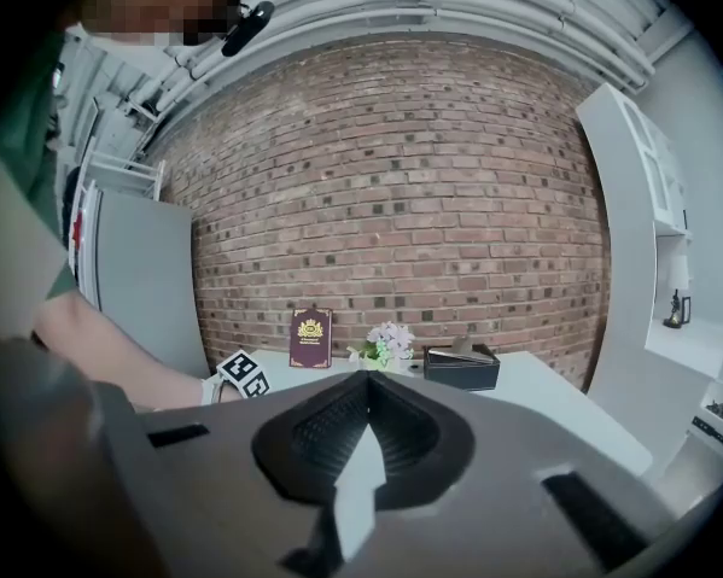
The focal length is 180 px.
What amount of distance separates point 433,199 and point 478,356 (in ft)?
1.780

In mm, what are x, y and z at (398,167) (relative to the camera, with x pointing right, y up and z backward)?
(140, 462, -602)

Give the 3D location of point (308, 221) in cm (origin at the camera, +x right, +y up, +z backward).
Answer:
(-21.5, 27.1, -69.4)

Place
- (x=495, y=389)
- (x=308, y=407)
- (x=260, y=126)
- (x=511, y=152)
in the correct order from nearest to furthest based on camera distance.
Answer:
(x=308, y=407)
(x=495, y=389)
(x=511, y=152)
(x=260, y=126)

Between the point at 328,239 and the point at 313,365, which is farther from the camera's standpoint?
the point at 328,239

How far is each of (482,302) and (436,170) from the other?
0.528 meters

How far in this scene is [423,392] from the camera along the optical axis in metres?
0.079

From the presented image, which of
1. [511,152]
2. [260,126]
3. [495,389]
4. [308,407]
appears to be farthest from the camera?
[260,126]

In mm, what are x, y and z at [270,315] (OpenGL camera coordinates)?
(-410, -122, -781)

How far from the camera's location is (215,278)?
82.7cm

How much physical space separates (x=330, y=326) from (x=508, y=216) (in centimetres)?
79.9

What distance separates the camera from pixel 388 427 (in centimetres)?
8.4

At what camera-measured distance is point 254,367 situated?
12.19 inches

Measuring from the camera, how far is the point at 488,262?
588 millimetres

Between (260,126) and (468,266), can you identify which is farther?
(260,126)

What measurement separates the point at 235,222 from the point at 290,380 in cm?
75.6

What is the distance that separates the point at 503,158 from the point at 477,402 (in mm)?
893

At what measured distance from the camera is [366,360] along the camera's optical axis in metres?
0.542

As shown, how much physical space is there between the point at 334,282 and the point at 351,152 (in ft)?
1.745

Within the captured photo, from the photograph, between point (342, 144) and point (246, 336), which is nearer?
point (342, 144)

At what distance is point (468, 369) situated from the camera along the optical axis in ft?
1.386

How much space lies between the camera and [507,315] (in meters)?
0.595

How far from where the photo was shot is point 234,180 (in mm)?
739
